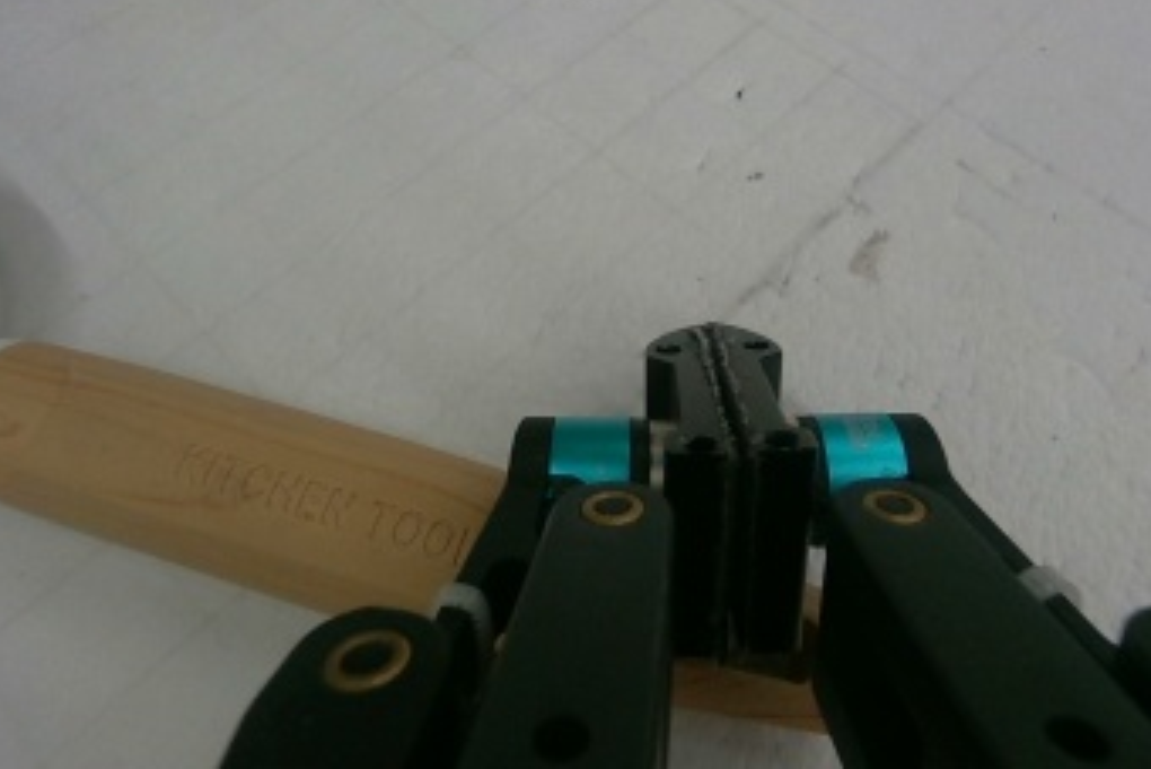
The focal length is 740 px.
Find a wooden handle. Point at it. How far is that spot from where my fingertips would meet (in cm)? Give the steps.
Where the fingertips would meet: pixel (686, 404), depth ≈ 11.2 cm
Wooden handle: pixel (326, 513), depth ≈ 8.9 cm
Forward = object depth − fingertip depth = 8.9 − 11.2 = -2.3 cm
Right of the fingertips ≈ -4.6 cm
Down from the fingertips ≈ 1.2 cm
Straight-line distance = √(forward² + right² + down²) = √((-2.3)² + (-4.6)² + 1.2²) = 5.3 cm
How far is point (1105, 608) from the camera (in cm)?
10.1
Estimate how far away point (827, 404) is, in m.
0.12
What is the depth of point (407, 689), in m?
0.05
